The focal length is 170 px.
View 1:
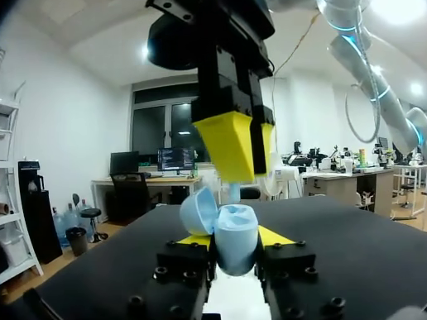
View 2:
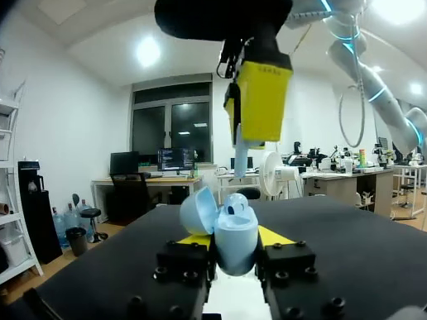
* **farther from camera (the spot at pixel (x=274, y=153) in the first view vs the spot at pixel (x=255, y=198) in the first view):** The spot at pixel (x=255, y=198) in the first view
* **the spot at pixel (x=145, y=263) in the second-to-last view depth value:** 0.24 m
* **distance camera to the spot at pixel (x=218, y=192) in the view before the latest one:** 2.57 m
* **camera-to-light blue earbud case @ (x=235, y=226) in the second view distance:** 0.10 m
